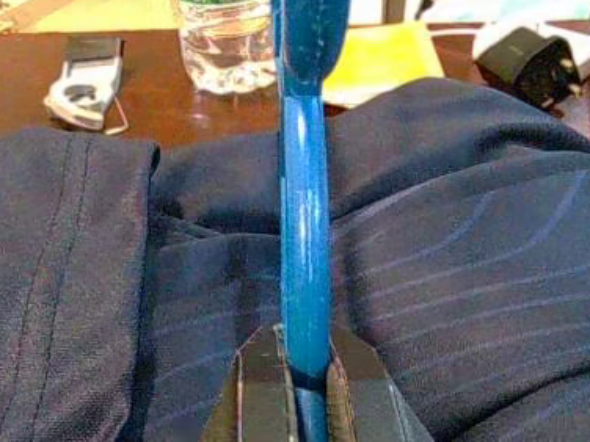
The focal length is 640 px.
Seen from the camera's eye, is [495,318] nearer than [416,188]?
Yes

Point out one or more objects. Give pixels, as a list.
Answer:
- thin blue plastic hanger (302, 204)

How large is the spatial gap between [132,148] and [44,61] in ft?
1.38

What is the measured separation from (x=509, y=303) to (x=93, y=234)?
4.39 inches

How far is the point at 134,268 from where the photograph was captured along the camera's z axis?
0.14 m

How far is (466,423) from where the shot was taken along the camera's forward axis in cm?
14.9

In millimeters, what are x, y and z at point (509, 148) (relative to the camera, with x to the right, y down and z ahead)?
(77, -26, 239)

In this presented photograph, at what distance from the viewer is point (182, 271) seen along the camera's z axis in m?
0.17

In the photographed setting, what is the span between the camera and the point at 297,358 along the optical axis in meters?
0.09

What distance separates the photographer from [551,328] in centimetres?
16.8

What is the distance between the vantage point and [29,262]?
14.8 cm

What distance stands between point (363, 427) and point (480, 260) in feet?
0.40

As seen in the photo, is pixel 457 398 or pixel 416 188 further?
pixel 416 188

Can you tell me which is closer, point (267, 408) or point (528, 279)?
point (267, 408)

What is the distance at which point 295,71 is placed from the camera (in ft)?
0.30

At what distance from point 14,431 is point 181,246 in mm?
72

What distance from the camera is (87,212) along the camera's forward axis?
0.16m

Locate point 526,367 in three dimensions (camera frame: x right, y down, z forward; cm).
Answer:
(5.7, 3.6, 15.8)
